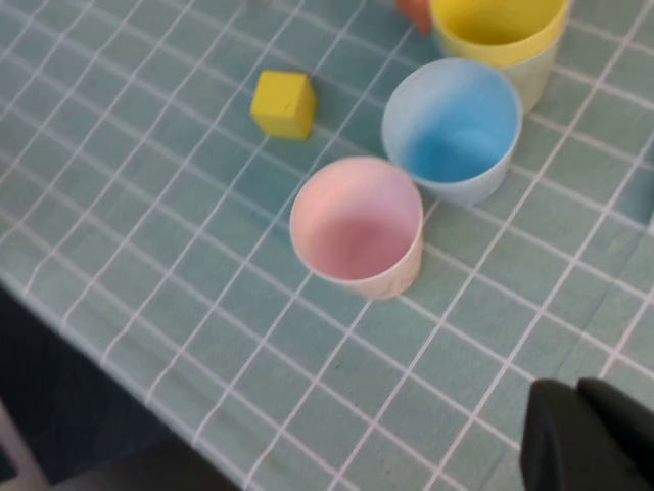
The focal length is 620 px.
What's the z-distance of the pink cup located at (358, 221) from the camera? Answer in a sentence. The pink cup located at (358, 221) sits 16.9 in from the camera.
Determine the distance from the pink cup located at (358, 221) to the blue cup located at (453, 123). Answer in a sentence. The distance of the pink cup located at (358, 221) from the blue cup located at (453, 123) is about 3.6 in.
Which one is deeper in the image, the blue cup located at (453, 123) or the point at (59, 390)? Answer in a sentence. Seen from the camera, of the point at (59, 390) and the blue cup located at (453, 123) the further one is the point at (59, 390).
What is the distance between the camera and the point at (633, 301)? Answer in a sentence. Seen from the camera, the point at (633, 301) lies at a depth of 15.2 in.
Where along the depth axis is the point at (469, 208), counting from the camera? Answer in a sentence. The point at (469, 208) lies at roughly 17.0 in from the camera.
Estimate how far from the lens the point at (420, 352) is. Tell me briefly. The point at (420, 352) sits 16.1 in from the camera.
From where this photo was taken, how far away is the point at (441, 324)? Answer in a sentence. From where the picture was taken, the point at (441, 324) is about 16.1 in away.
